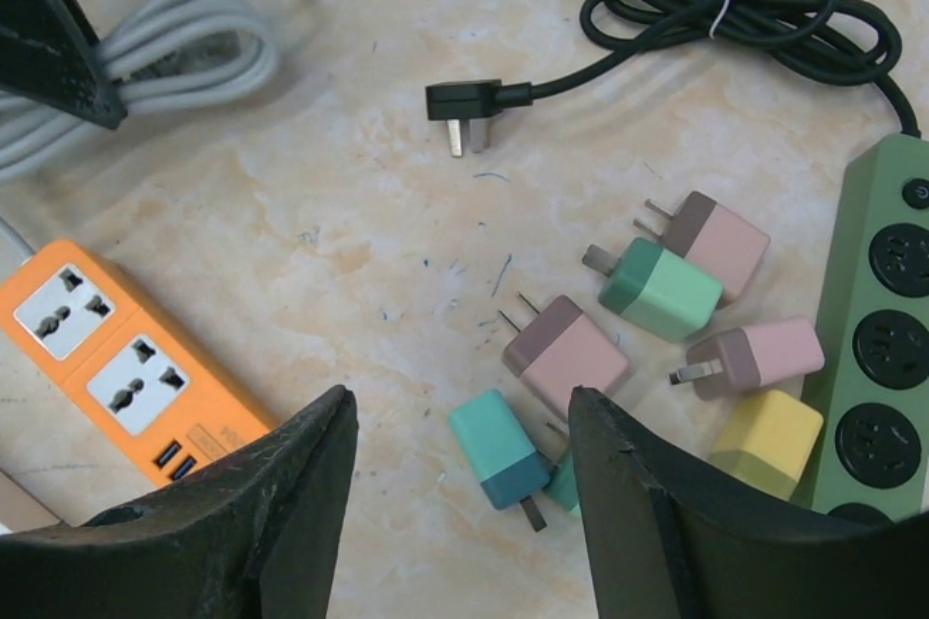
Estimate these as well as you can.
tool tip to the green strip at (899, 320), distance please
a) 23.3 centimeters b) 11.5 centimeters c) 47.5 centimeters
a) 23.3 centimeters
